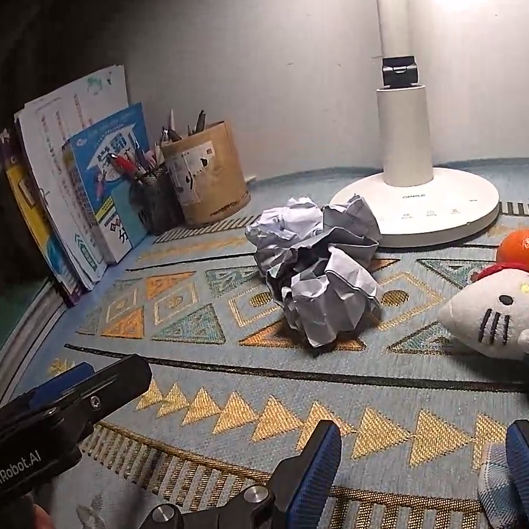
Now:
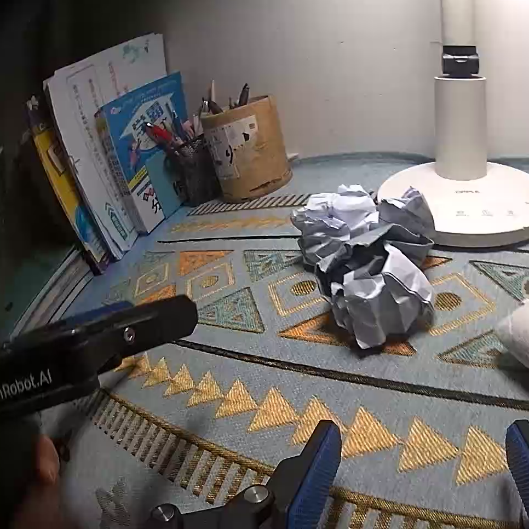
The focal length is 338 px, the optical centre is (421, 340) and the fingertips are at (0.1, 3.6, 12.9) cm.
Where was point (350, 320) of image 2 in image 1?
[301, 321]
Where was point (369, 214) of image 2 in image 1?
[317, 224]
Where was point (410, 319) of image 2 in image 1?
[357, 315]
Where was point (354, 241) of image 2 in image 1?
[298, 245]
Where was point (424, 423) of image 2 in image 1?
[375, 411]
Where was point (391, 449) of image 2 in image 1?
[345, 438]
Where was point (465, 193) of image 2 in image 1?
[411, 197]
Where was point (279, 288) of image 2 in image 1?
[238, 302]
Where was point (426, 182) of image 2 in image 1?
[373, 190]
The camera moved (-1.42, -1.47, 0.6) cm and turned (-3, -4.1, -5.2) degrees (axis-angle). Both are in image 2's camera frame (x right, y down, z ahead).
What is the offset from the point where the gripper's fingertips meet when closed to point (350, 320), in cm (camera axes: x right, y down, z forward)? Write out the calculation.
In image 1: (301, 321)
Lens distortion: small
Without the rotation = (301, 321) rotated by (3, 4.1, 5.2) degrees = (330, 294)
Shift in y = 294 - 320 = -26 px
Pixels from centre = 294 - 340 = -46 px
Depth = (focal length * move down - pixels from centre * move ahead) / shift = (338 * (-1.47) - (-46) * 0.6) / (-26) = (-496.86 - (-27.6)) / (-26) = -469.26 / (-26) = 18.0 cm
Right of the camera = (x - centre x) * depth / focal length = (350 - 421) * 18.0 / 338 = -3.8 cm
Down from the camera = (y - centre y) * depth / focal length = (320 - 340) * 18.0 / 338 = -1.1 cm
From the fingertips = (right, down, depth) - fingertips = (-3.8, -1.1, 18.0) - (0.1, 3.6, 12.9) = (-3.9, -4.7, 5.1) cm
Between the fingers? no
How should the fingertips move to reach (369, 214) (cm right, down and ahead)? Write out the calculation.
In image 1: (317, 224)
Lens distortion: too large to triangulate
Estimated depth ~ 22.2 cm
Right of the camera ~ -3.6 cm
Down from the camera ~ -8.7 cm
From the fingertips = (right, down, depth) - fingertips = (-3.6, -8.7, 22.2) - (0.1, 3.6, 12.9) = (-3.7, -12.3, 9.3) cm
Between the fingers? no
